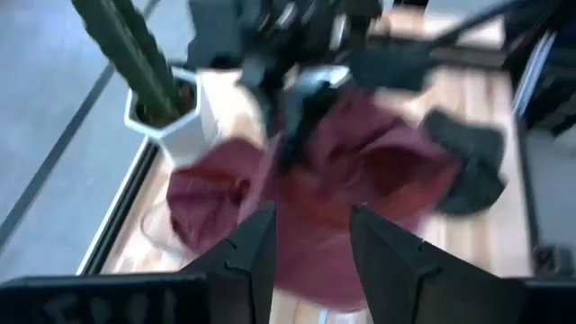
In three-dimensional space, how far apart are the surface at (508, 205) and the surface at (298, 232)? Measure in meters. Straight line: 0.481 metres.
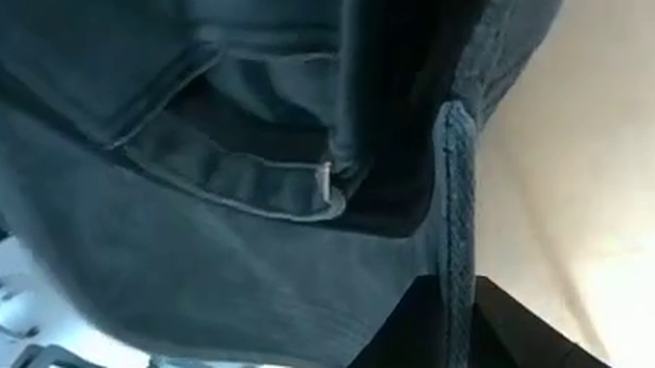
In three-dimensional space, how far apart are the surface at (159, 51) and the surface at (203, 264)? Measure in meters. Straight line: 0.071 metres.
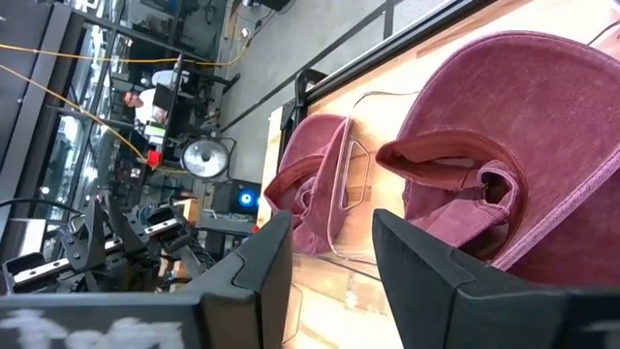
In three-dimensional space, how far apart are the surface at (478, 137) and the surface at (36, 112)? Measure in meters. Straight line: 4.712 metres.
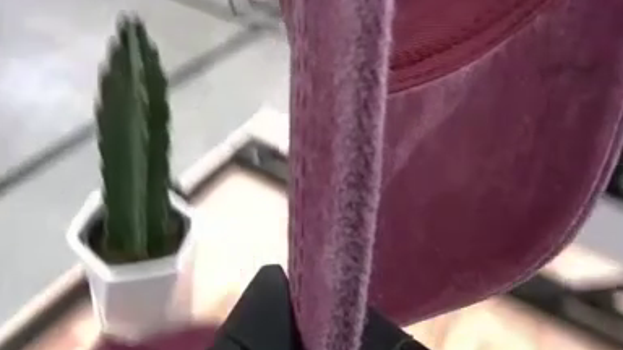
In three-dimensional space, how far apart are the surface at (150, 198) and the surface at (190, 221)? Measure in meters. Straight line: 0.091 metres.
